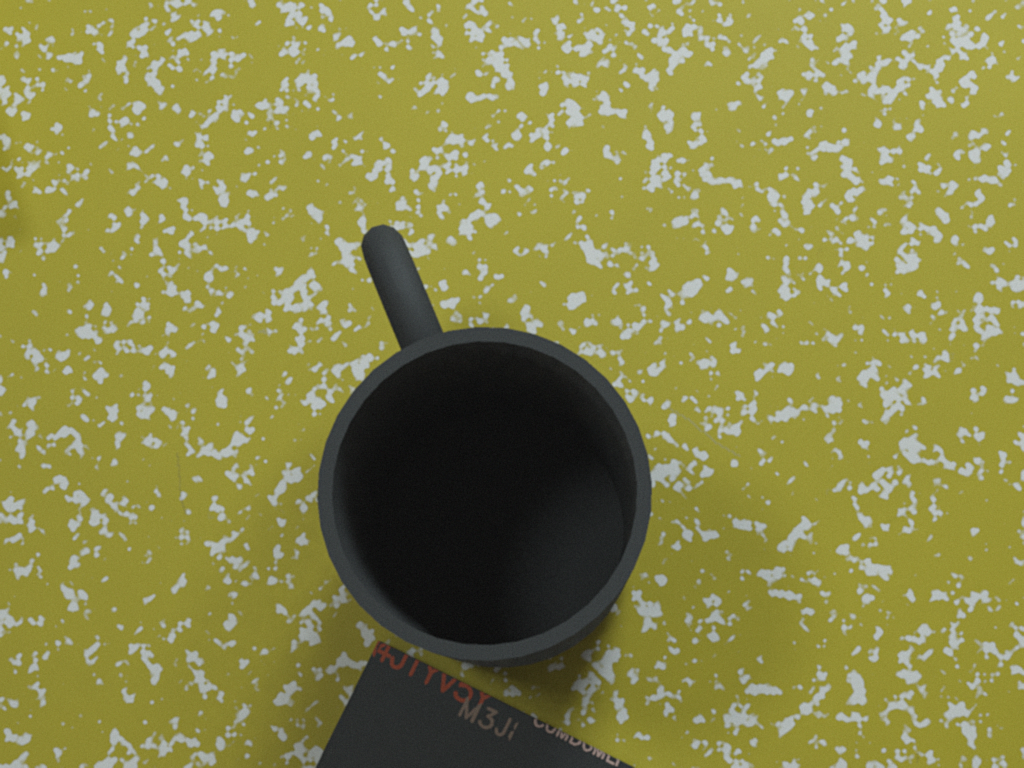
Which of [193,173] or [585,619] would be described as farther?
[193,173]

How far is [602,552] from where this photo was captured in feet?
1.44

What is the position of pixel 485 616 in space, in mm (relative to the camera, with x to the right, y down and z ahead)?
(-7, 58, 436)

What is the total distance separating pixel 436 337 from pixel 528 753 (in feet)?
0.39

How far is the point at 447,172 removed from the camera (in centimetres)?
46.1

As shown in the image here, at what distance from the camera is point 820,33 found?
464 mm

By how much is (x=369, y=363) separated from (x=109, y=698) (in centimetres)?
10.7

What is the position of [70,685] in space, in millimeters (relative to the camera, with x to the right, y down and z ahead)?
(-111, 76, 440)

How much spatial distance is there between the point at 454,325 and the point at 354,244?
0.112 feet

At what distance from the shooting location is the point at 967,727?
432 mm

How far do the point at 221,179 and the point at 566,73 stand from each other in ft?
0.31

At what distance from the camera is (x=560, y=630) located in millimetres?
347

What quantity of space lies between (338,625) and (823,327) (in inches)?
5.72

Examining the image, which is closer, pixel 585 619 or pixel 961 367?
pixel 585 619

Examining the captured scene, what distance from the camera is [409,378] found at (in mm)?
372

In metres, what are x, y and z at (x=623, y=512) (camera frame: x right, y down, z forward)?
(0.027, 0.031, 0.429)

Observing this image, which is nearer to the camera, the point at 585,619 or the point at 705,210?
the point at 585,619

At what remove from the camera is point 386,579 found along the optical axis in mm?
434

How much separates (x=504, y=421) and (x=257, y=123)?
10.4 centimetres

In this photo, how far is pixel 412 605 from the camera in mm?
437

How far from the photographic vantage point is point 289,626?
17.37 inches
